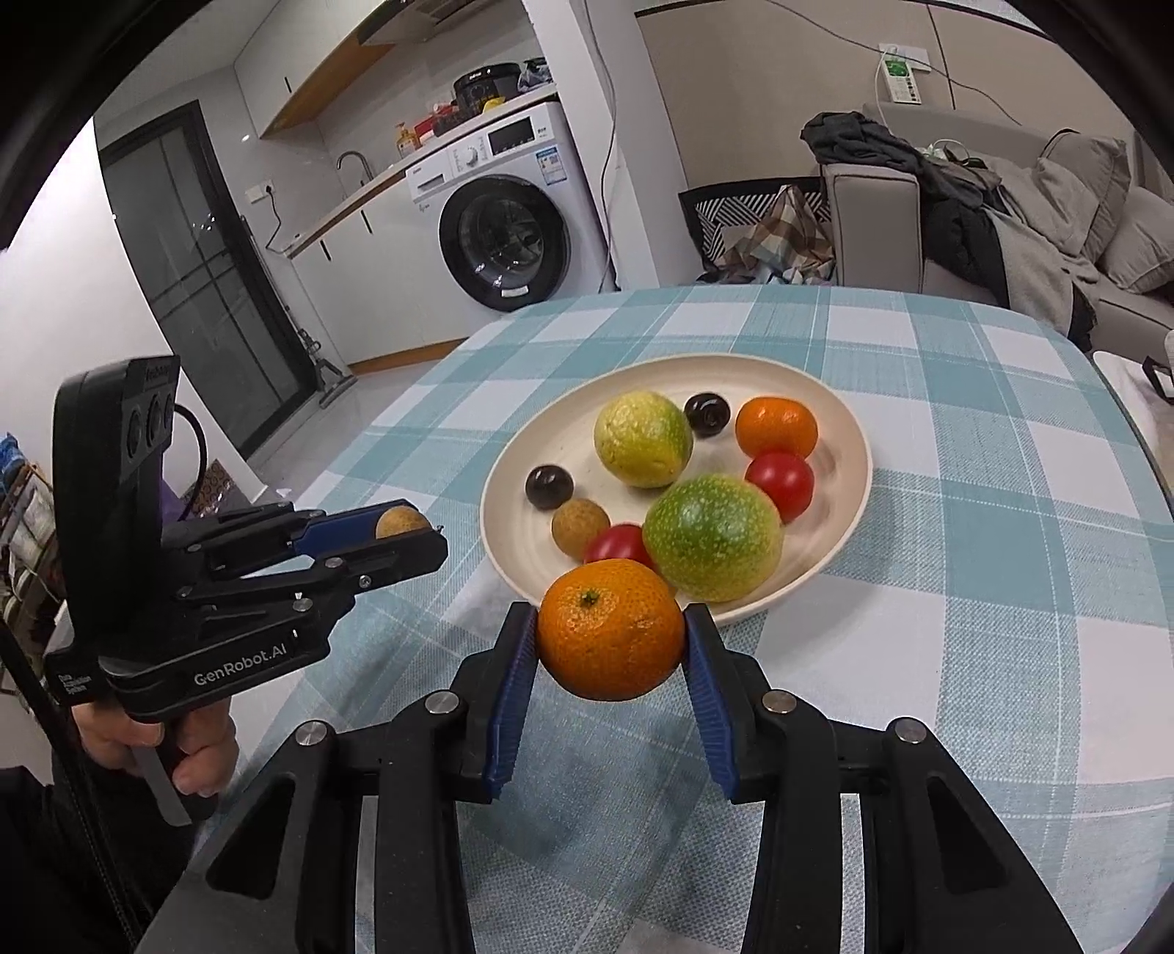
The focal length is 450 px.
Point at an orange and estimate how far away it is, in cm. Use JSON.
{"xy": [609, 617], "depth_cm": 10.9}
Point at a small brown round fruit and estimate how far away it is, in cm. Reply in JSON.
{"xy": [580, 521], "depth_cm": 20.5}
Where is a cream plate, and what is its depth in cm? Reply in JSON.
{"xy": [515, 531], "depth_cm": 23.5}
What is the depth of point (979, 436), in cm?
19.8
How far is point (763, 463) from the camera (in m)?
0.19
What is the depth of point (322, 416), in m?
2.05
